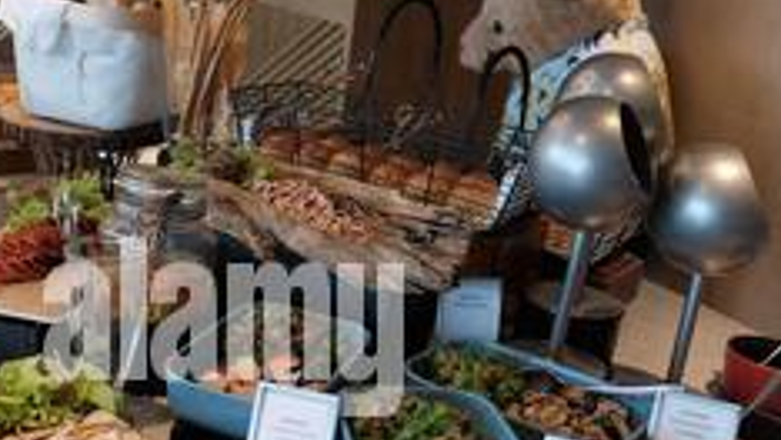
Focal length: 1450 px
Query: How wide does the silver dome lamp near (589, 185) measure?
a: 11 cm b: 20 cm c: 37 cm
Result: a: 11 cm
Query: What's the camera depth reading for the silver dome lamp near (589, 185)?
a: 130 cm b: 1020 cm c: 258 cm d: 513 cm
Result: a: 130 cm
Query: So how far is the silver dome lamp near (589, 185) from the blue serving bowl near (562, 375)?
a: 19 cm b: 6 cm c: 9 cm d: 13 cm
Result: a: 19 cm
